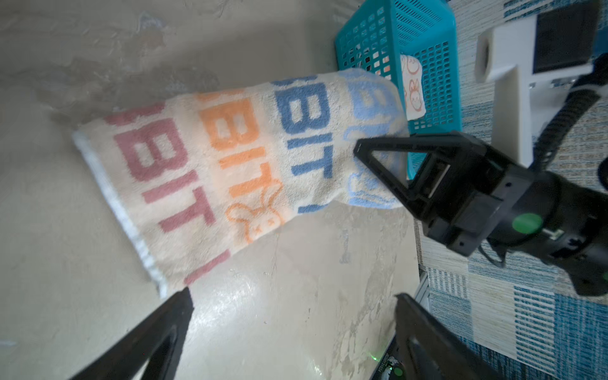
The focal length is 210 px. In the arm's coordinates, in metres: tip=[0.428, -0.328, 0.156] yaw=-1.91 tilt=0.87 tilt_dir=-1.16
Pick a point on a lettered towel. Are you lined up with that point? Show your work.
Lettered towel: pixel (230, 165)
Going straight down, the gripper lands at: (199, 256)
Error right in the picture ≈ 0.014 m
Error up in the picture ≈ 0.072 m
Picture right, in the arm's axes = (cos(yaw), sin(yaw)) = (cos(-1.91), sin(-1.91)) = (-0.333, -0.943)
Picture up, in the arm's axes = (-sin(yaw), cos(yaw)) = (0.943, -0.333)
Move = error right * picture right + error up * picture up = 0.014 * (-0.333, -0.943) + 0.072 * (0.943, -0.333) = (0.063, -0.037) m
Goal = tip + move = (0.428, -0.328) + (0.063, -0.037) = (0.491, -0.365) m
Distance to move = sqrt(0.063^2 + (-0.037)^2) = 0.073 m
Lined up (within 0.02 m)? 0.073 >= 0.02, so no
